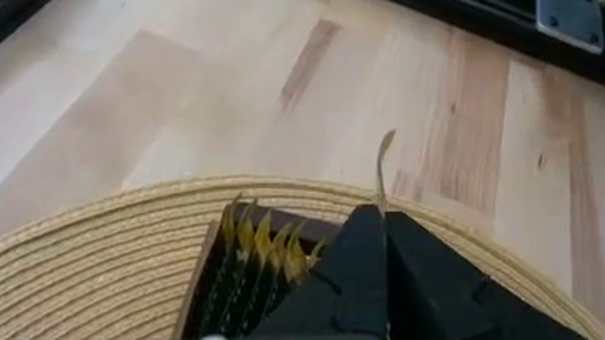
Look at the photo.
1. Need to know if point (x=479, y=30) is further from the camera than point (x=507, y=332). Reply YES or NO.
YES
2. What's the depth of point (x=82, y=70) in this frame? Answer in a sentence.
In camera coordinates, point (x=82, y=70) has a depth of 28.4 cm.
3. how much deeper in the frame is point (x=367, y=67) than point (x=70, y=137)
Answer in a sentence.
Depth-wise, point (x=367, y=67) exceeds point (x=70, y=137) by 7.0 cm.
